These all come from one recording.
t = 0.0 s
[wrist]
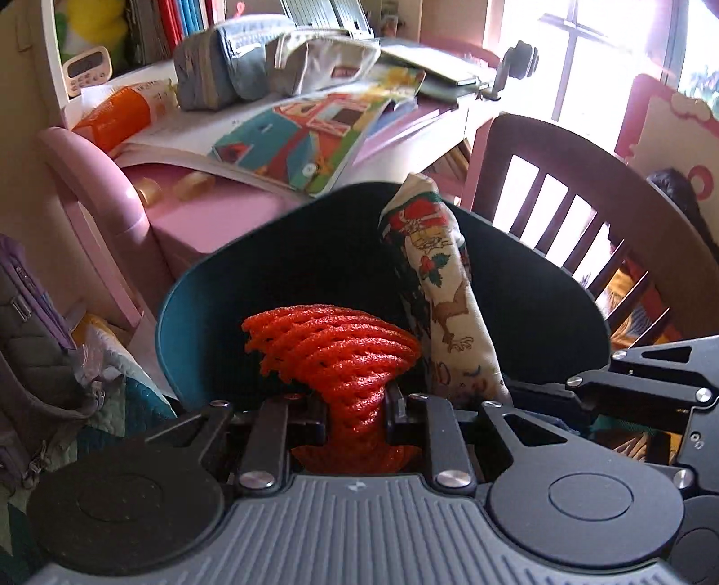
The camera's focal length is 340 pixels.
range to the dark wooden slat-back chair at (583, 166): 32.7 cm
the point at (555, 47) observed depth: 165.6 cm
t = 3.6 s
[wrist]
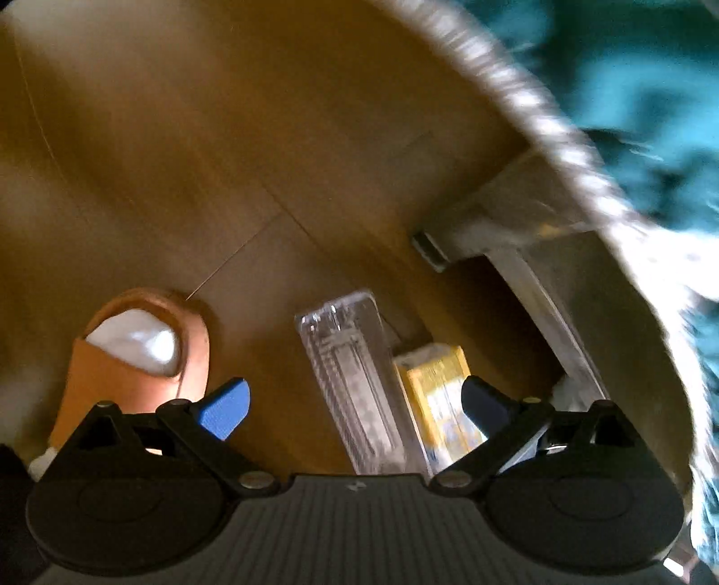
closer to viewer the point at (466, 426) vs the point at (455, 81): the point at (466, 426)
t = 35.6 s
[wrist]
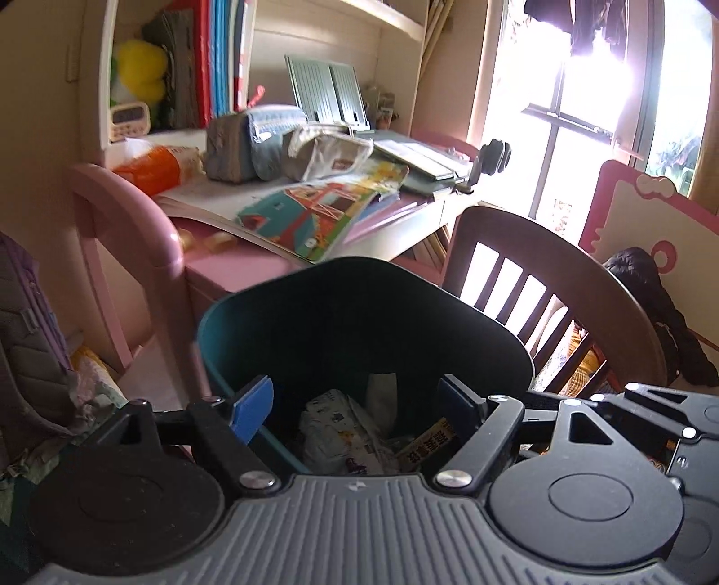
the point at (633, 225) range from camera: 80.6 cm
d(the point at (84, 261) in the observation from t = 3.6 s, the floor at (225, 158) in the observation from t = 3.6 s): 15.2 cm
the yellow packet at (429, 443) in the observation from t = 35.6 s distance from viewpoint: 32.5 cm
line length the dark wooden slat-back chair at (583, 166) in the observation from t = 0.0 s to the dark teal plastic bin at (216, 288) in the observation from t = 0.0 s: 42.6 cm
